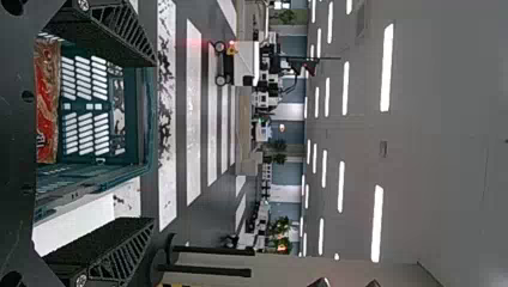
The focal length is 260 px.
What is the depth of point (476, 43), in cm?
214.2
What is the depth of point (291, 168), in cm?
1442.6
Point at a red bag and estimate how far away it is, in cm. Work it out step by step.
Position in the image: (48, 102)
Opposite edges: (47, 38), (47, 163)
Apparent size = 163 − 38 = 125 px
Real size ≈ 16.9 cm
Distance = focal length × real size ÷ apparent size = 260 × 16.9 ÷ 125 = 35.2 cm
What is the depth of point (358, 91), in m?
5.258
